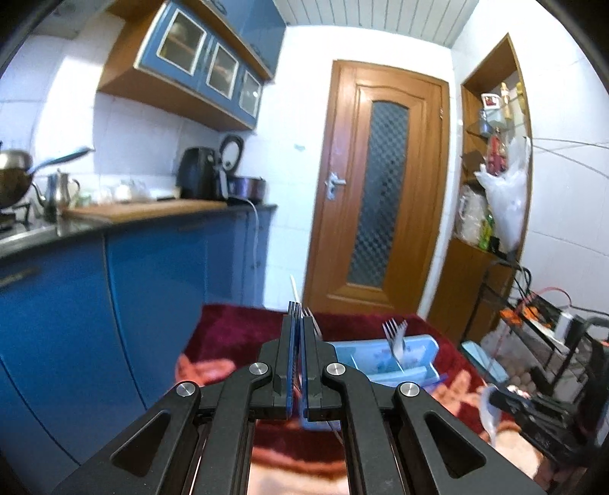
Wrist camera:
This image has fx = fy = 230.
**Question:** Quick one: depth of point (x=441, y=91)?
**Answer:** roughly 1.113 m

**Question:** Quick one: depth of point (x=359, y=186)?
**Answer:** roughly 1.423 m

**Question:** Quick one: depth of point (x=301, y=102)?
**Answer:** roughly 1.374 m

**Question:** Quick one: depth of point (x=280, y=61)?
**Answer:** roughly 1.303 m

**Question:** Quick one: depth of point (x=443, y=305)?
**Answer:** roughly 1.188 m

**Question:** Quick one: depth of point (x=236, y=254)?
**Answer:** roughly 1.184 m

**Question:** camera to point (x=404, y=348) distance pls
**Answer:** roughly 0.295 m

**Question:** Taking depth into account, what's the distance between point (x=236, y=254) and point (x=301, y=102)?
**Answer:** roughly 1.133 m

